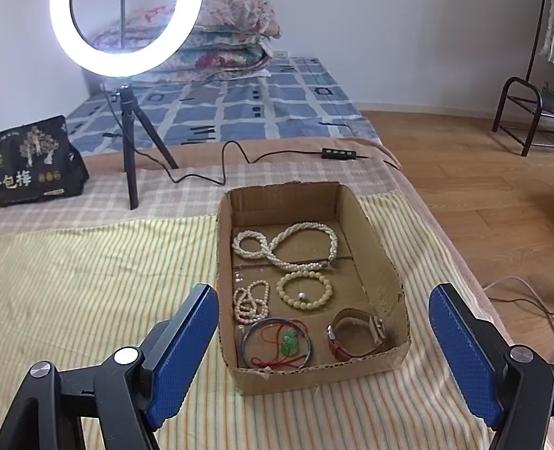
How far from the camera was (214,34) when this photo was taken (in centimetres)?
104.5

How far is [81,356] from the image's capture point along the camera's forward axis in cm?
30.6

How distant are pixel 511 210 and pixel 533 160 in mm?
633

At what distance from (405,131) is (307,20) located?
0.772m

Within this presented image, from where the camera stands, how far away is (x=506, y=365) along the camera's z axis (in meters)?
0.062

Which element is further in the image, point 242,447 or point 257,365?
point 257,365

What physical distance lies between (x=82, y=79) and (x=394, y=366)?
4.488 feet

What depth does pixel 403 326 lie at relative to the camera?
0.281m

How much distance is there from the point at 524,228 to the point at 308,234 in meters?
0.957

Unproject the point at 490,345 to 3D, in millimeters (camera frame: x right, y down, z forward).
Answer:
(54, 33, 69)

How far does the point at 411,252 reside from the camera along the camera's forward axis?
1.371 ft

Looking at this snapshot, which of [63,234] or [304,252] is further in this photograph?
[63,234]

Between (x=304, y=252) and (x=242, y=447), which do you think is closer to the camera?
(x=242, y=447)

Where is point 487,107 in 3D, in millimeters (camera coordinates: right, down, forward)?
(1358, -758, 1738)

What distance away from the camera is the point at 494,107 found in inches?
68.11

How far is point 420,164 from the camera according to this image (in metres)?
1.294

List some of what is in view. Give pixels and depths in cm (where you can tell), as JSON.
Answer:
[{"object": "tripod", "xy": [128, 111], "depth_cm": 49.2}, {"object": "brown-strapped watch", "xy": [358, 334], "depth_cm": 32.5}, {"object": "long pearl necklace", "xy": [285, 246]}, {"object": "black snack bag", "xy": [30, 162]}, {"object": "bead bracelet", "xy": [304, 289]}, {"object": "shallow cardboard box", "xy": [387, 273], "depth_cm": 33.4}]

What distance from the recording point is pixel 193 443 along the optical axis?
0.246 m
